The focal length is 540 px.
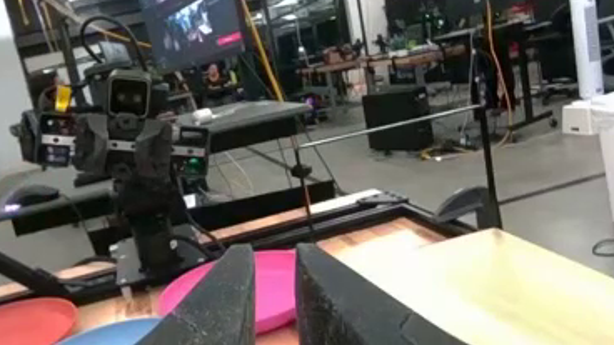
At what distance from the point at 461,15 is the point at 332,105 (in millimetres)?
1443

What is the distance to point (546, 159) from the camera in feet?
12.320

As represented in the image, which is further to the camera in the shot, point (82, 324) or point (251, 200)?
point (251, 200)

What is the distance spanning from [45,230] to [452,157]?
329.2 cm

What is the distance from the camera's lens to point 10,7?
15.348ft

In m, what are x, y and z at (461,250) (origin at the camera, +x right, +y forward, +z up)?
(0.176, 0.661, -0.091)

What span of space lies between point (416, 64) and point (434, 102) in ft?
1.283

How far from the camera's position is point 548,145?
4076 millimetres

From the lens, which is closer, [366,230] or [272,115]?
[366,230]

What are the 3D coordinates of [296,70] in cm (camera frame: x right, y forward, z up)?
(-12.0, 526.8, 98.4)

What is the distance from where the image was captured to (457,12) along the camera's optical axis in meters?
4.294

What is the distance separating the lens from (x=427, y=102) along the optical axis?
447.6 centimetres

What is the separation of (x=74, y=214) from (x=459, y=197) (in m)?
0.814

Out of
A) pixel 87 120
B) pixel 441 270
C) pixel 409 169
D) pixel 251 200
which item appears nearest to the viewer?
pixel 87 120

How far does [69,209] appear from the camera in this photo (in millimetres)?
1131

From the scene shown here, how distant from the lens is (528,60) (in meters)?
4.496

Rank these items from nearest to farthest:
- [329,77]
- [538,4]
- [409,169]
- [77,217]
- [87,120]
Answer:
[87,120] → [77,217] → [409,169] → [538,4] → [329,77]

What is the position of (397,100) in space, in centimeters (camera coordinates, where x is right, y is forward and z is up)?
(68.9, 435.4, 55.9)

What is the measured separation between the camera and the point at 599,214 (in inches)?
110.33

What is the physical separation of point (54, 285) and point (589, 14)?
405.1 cm

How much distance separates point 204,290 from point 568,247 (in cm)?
267.3

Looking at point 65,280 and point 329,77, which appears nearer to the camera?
point 65,280

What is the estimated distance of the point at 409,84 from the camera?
4.823 m
